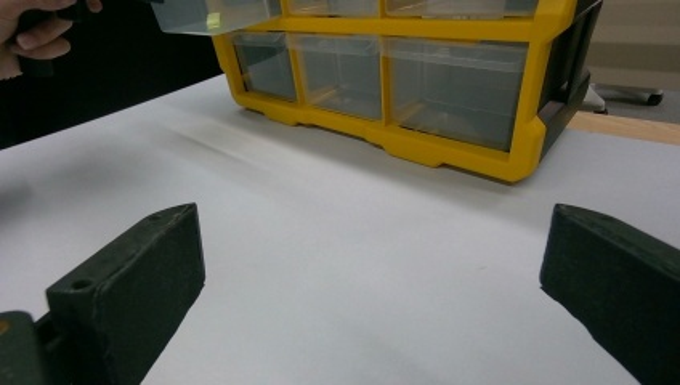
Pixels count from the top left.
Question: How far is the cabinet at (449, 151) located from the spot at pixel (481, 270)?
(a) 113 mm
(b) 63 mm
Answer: (a)

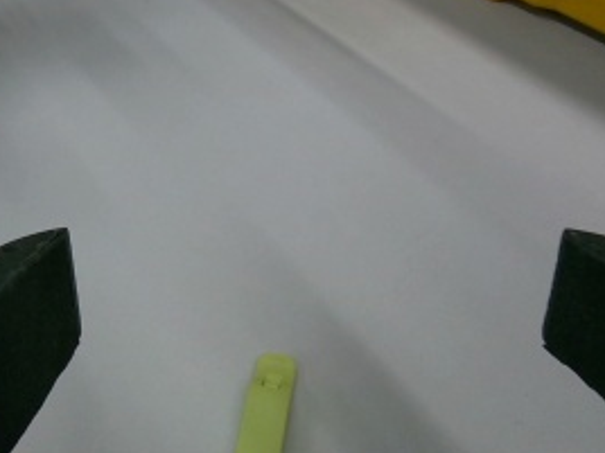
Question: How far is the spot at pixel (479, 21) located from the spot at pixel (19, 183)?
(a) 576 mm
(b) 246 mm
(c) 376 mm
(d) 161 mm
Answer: (b)

